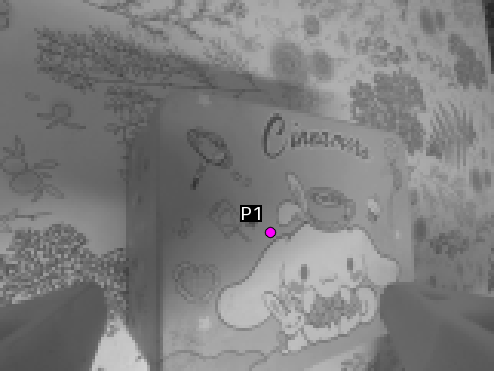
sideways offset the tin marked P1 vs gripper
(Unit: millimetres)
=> right 8 mm
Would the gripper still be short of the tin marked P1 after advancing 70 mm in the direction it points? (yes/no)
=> no
